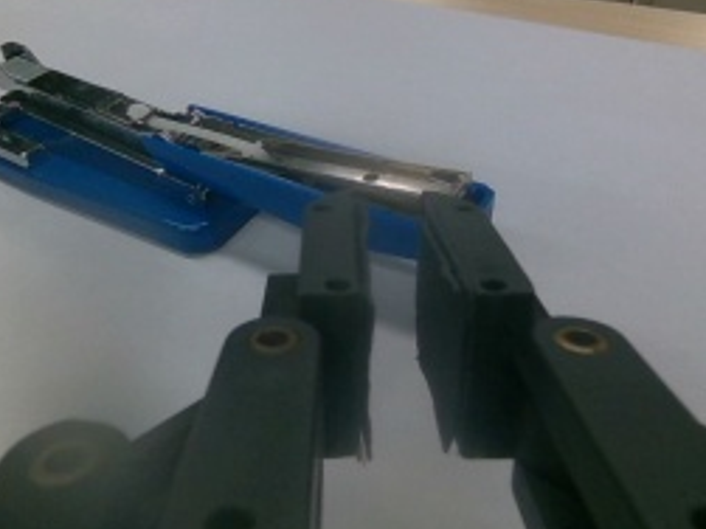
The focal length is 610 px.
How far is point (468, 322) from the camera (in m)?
0.073
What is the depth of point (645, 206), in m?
0.205
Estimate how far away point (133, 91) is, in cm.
29.5
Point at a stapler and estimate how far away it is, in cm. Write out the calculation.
Pixel: (170, 173)
Opposite edges: (202, 251), (240, 119)
Span in the image = √((240 - 202)² + (251 - 119)²) = 137 px
Actual span ≈ 4.5 cm
Depth = focal length · actual span / span in the image = 610 · 4.5 / 137 = 20.0 cm
